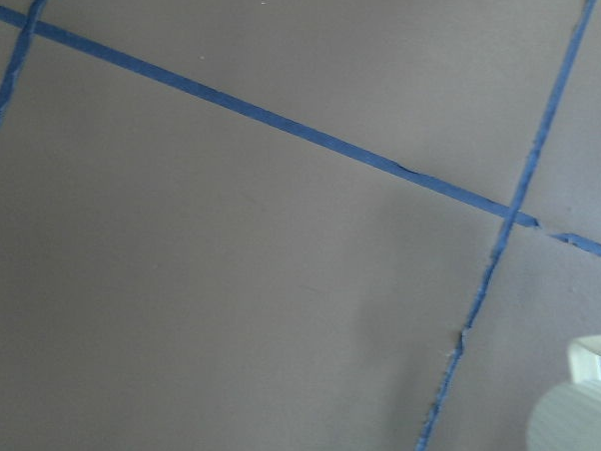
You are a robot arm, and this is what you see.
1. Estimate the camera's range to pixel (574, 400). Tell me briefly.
The camera depth at pixel (574, 400) is 0.267 m.
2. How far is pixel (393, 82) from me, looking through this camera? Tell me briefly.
The depth of pixel (393, 82) is 0.370 m.
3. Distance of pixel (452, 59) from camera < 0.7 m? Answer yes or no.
Yes.
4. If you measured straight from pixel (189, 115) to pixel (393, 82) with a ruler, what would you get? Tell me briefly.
The distance of pixel (189, 115) from pixel (393, 82) is about 0.162 m.
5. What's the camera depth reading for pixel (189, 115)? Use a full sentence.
The distance from the camera to pixel (189, 115) comes out to 0.350 m.
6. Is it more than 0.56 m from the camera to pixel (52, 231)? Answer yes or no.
No.
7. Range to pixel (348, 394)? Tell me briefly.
The distance from the camera to pixel (348, 394) is 0.384 m.
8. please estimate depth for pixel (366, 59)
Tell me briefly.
In camera coordinates, pixel (366, 59) has a depth of 0.365 m.
